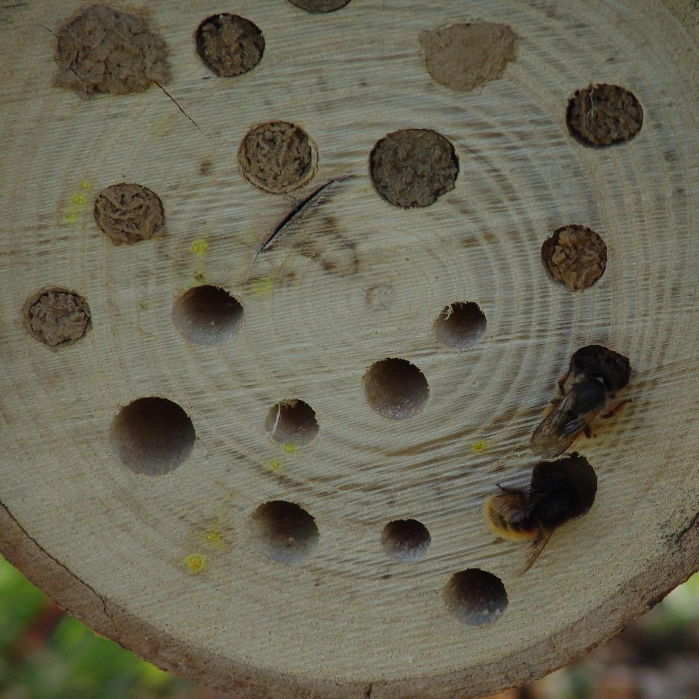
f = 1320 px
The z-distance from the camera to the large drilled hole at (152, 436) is 15.1 centimetres.
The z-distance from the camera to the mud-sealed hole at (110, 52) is 13.3 centimetres.
